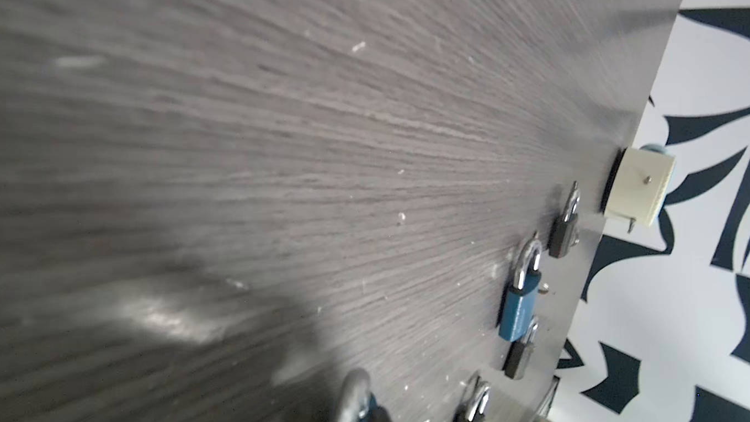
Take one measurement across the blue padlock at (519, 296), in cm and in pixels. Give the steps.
True size ≈ 6.7 cm
Opposite edges: (509, 341), (535, 233)
Size in pixels = sqrt((535 - 509)^2 + (341 - 233)^2) = 111 px
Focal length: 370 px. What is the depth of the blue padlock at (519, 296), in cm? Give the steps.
Distance = focal length * true size / size in pixels = 370 * 6.7 / 111 = 22.3 cm
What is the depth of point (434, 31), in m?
0.11
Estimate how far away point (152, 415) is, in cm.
7.3
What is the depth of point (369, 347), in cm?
13.0
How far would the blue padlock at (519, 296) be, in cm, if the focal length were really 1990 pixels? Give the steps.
Distance = focal length * true size / size in pixels = 1990 * 6.7 / 111 = 120.1 cm
